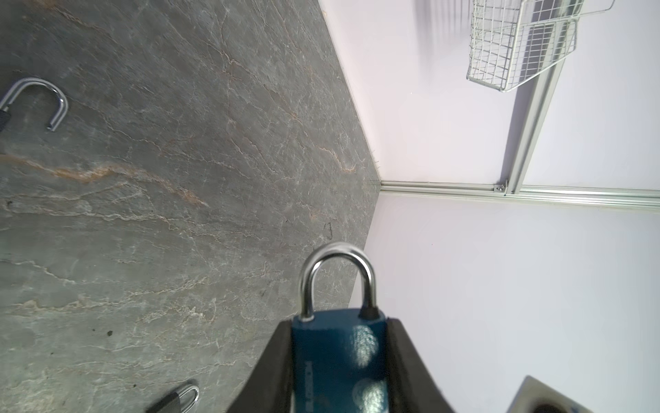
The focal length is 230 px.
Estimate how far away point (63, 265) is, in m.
0.178
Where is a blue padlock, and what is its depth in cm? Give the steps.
Pixel: (340, 382)
Endpoints: (291, 328), (385, 326)
Span in pixels = √((385 - 291)² + (328 - 326)²) = 94 px
True span ≈ 3.5 cm
Distance = focal length · true span / span in pixels = 230 · 3.5 / 94 = 8.6 cm
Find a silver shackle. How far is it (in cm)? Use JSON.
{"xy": [340, 248], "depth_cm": 9.1}
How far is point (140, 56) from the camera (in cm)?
21.0
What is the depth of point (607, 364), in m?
0.470
